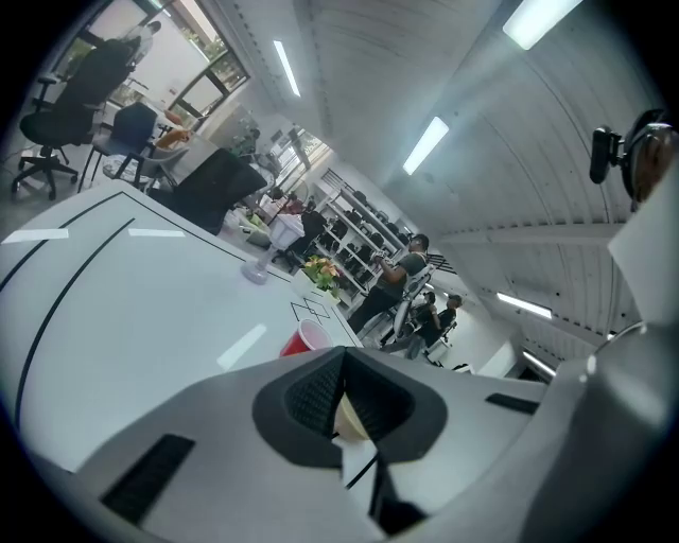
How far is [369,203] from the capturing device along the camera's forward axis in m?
3.317

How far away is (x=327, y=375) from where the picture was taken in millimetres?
83

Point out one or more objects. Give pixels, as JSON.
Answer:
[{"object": "cup", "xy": [308, 337]}]

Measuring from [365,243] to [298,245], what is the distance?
1.459 metres

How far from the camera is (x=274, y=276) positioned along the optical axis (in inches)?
18.30

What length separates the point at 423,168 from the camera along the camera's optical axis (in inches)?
87.44

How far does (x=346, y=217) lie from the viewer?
326.9 centimetres

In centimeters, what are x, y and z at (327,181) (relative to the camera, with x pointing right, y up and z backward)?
(-41.8, 252.5, -420.0)

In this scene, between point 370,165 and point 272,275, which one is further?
point 370,165

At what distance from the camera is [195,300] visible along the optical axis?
19.7cm

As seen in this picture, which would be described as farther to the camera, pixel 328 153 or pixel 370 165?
pixel 328 153

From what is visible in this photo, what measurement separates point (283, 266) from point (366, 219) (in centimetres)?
202.3

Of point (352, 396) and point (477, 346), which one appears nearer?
point (352, 396)

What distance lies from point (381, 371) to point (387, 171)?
149.66 inches

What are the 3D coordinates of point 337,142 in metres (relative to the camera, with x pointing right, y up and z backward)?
(-0.103, 3.154, -3.330)

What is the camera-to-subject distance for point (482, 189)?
1633 mm

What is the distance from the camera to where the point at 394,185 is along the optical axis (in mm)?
3328

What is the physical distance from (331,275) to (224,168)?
835 millimetres
